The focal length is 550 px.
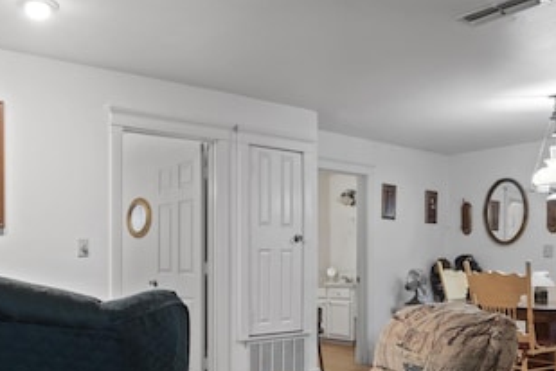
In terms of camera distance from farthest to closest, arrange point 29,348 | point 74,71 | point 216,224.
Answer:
point 216,224
point 74,71
point 29,348

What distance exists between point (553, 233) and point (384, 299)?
1.93 m

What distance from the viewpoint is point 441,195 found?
288 inches

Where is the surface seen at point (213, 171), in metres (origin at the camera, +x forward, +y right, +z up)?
(4.16, -0.50, 0.09)

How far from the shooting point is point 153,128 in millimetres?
3788

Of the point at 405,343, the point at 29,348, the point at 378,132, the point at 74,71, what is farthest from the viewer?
the point at 378,132

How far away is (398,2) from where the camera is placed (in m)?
2.89

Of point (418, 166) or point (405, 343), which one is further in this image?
point (418, 166)

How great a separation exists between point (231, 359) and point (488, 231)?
4.08 metres

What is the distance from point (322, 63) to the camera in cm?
376

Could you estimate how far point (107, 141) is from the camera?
138 inches

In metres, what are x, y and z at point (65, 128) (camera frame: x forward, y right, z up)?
(3.33, -1.33, 0.36)

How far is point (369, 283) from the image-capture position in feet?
20.3

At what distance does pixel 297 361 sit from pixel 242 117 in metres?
2.08

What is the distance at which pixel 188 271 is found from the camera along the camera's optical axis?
4.19 m

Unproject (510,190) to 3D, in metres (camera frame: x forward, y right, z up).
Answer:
(6.86, 2.60, -0.09)

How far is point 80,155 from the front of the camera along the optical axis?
3362 millimetres

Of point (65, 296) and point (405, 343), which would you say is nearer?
point (65, 296)

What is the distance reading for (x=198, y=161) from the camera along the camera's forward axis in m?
4.23

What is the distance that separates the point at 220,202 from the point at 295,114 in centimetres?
114

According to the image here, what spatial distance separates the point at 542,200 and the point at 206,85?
4.33 meters

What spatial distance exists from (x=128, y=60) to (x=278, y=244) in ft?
6.30

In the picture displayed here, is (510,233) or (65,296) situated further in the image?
(510,233)
